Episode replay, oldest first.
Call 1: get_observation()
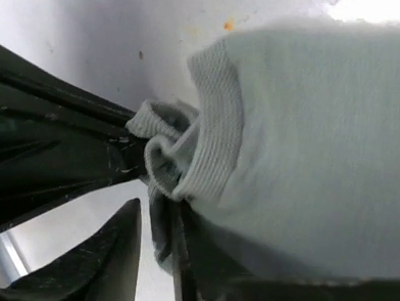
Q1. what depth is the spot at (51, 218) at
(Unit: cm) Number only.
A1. 27.0

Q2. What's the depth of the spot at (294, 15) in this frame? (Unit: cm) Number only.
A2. 9.6

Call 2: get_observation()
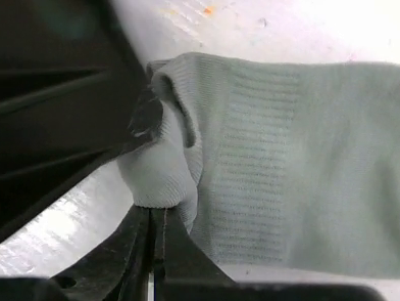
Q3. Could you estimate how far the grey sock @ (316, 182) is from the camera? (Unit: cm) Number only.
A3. 15.4

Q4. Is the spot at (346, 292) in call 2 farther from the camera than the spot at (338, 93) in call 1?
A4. No

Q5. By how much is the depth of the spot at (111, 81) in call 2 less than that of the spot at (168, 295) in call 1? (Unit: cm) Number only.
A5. 8.0

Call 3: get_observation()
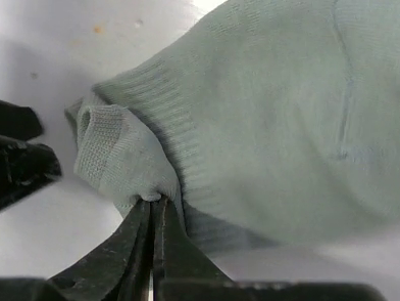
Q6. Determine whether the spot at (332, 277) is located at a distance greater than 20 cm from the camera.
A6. No

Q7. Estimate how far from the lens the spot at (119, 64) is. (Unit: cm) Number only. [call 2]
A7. 10.1

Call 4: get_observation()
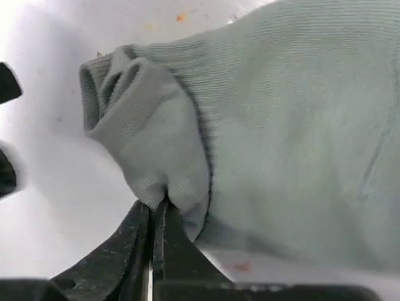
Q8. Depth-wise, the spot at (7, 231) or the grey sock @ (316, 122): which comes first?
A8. grey sock @ (316, 122)

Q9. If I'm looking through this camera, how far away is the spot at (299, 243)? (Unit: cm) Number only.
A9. 12.7

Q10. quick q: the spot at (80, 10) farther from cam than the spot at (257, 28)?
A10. Yes

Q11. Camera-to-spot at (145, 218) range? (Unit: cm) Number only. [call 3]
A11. 12.0

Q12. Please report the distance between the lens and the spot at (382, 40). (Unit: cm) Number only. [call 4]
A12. 10.9

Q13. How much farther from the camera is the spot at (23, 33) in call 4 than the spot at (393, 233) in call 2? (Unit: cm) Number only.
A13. 4.0

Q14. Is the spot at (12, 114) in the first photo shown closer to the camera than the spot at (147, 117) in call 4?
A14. Yes

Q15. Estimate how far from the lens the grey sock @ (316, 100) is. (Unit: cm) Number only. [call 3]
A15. 11.7

